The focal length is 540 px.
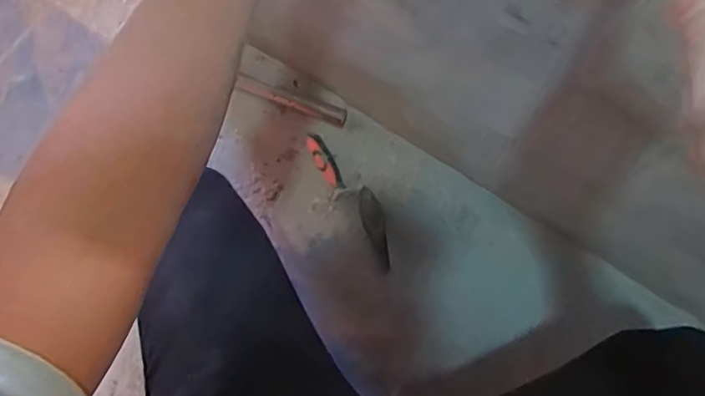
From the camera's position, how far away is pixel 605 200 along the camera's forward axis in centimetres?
67.6

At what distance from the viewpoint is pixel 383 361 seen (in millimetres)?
851

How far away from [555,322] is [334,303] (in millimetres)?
385

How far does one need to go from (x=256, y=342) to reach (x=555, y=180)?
1.441 feet

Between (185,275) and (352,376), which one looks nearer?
(185,275)

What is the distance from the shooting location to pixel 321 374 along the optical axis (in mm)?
586

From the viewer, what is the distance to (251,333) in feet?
1.875

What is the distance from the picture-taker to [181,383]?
0.525m

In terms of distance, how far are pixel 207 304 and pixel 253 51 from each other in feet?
1.787

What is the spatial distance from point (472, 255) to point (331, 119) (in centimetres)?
33.9

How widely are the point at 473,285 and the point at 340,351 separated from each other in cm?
24.8

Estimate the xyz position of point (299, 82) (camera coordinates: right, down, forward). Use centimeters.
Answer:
(-9.5, -20.8, 96.4)

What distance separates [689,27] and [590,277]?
746mm

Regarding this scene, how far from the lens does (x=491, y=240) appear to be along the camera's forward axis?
90.3 centimetres

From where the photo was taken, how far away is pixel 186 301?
0.553 meters

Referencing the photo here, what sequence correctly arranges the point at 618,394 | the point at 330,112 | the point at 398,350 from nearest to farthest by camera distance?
the point at 618,394, the point at 398,350, the point at 330,112

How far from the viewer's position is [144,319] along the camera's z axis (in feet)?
1.900

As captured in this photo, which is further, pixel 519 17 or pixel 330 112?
pixel 330 112

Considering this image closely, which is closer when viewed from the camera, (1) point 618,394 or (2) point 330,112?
(1) point 618,394

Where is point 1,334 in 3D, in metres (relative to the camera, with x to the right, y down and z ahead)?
(-0.174, 0.068, 0.265)

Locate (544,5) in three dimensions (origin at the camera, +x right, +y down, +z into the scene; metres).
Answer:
(0.166, -0.167, 0.464)

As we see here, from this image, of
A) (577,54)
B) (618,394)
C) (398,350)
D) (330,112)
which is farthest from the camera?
(330,112)

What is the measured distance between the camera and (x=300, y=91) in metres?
0.955
